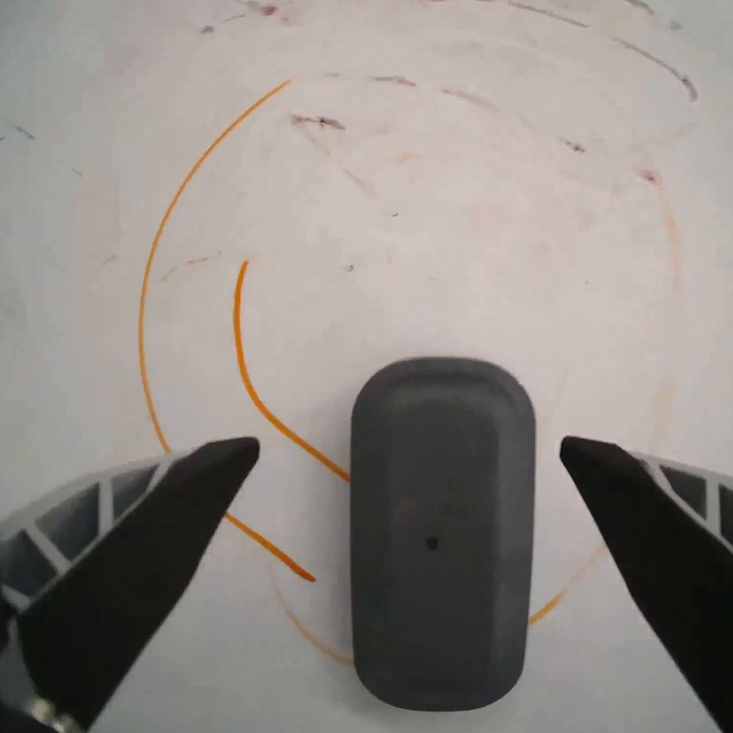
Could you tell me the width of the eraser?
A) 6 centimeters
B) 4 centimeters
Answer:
A
